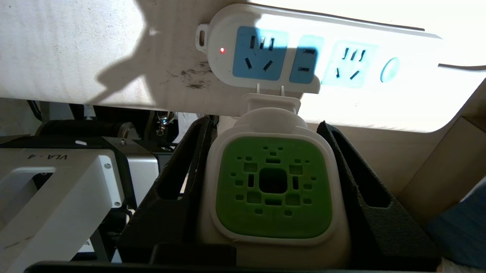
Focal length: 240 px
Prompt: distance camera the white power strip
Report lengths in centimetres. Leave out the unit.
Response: 17.0

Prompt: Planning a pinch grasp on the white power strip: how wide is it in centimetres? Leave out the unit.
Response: 5.3

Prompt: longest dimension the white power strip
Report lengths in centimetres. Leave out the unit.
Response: 17.9

